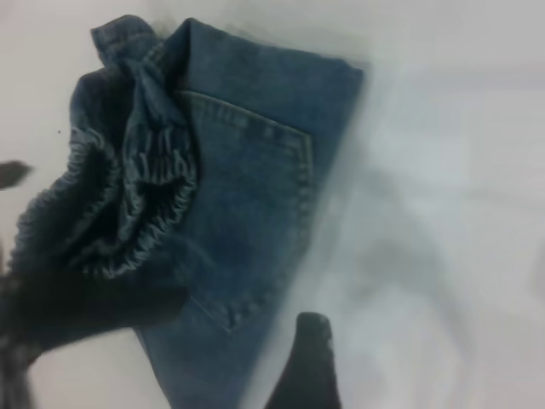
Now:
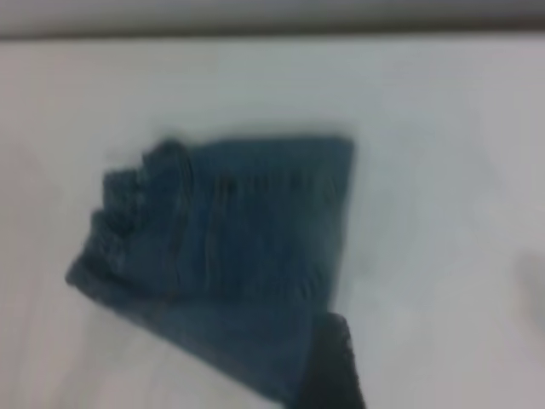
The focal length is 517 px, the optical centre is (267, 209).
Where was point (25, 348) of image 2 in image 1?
[58, 360]
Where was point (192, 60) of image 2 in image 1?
out of view
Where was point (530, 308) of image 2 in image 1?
out of view
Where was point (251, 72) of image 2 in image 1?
out of view
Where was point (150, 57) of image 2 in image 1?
out of view
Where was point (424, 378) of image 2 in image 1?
out of view
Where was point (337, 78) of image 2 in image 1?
out of view
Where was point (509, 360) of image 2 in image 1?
out of view
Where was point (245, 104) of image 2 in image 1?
[300, 27]
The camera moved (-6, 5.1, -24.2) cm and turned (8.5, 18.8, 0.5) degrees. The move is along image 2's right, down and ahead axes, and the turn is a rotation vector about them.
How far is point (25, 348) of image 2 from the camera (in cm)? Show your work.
Same point in image 1: (58, 360)
Lens distortion: small
Corrected for the turn = (58, 360) rotated by (-8.5, -18.8, -0.5) degrees = (-202, 499)
Disparity in x = -202 − 25 = -227 px
Pixels from centre = -202 − 267 = -469 px
Depth = (focal length × move right − pixels from centre × move ahead) / disparity = (517 × (-6) − (-469) × (-24.2)) / (-227) = (-3102 − 11349.8) / (-227) = -14451.8 / (-227) = 63.7 cm
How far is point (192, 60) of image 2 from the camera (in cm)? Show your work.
Same point in image 1: out of view, so can't triangulate
Estimated depth ≈ 59.5 cm
